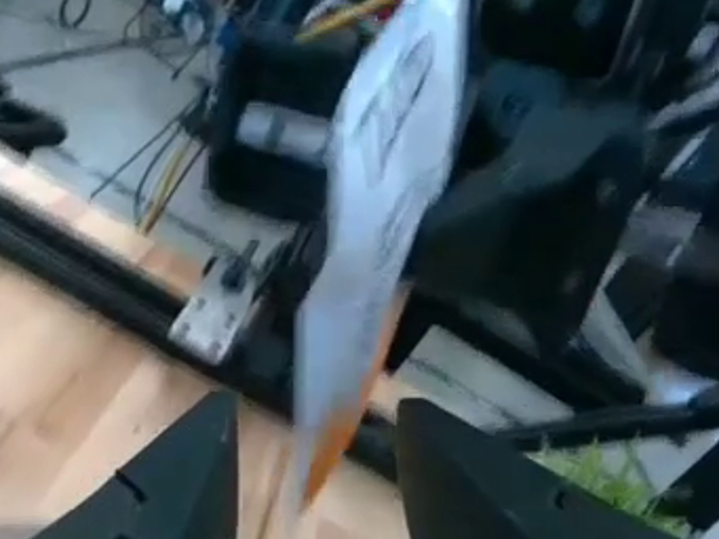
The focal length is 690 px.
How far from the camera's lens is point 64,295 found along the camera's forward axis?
53.8cm

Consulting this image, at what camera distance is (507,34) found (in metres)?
0.21

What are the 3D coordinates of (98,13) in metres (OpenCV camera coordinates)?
(-1.755, -1.716, 4.445)

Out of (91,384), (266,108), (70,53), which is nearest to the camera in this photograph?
(266,108)

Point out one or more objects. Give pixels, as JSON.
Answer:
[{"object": "packet", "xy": [376, 194]}]

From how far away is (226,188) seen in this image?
23.5cm

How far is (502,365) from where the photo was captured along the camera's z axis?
0.94 meters

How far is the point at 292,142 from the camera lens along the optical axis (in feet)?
0.73

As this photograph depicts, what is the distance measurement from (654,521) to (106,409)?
1.227 feet

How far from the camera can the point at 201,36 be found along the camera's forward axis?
471.1 cm

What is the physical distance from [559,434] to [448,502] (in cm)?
48.2

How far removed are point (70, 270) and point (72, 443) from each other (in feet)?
0.60

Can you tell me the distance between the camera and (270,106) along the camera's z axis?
0.23 meters

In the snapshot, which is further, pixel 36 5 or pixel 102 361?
pixel 36 5

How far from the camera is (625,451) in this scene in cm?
51.0

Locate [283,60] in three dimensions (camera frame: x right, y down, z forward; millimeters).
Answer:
(-25, -65, 215)

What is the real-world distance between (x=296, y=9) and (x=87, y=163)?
82.26 inches

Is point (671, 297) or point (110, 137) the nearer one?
point (671, 297)
